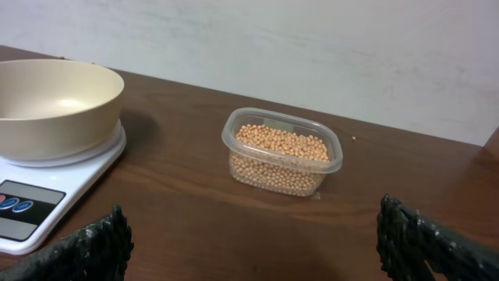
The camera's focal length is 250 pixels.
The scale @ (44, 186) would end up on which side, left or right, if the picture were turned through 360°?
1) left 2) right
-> 1)
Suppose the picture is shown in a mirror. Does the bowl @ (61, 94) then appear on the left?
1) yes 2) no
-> 2)
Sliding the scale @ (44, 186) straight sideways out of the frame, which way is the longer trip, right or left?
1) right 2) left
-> 1)
